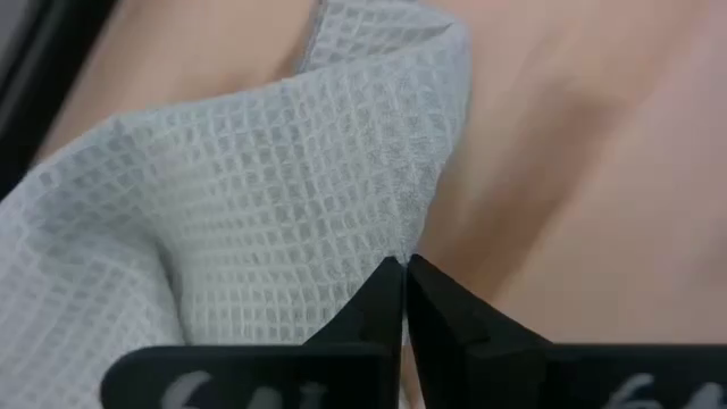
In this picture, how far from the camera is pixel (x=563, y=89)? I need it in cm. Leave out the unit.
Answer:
13.2
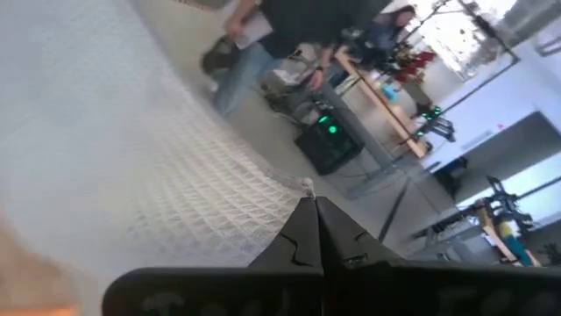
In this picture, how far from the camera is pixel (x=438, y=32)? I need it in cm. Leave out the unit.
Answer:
307.8
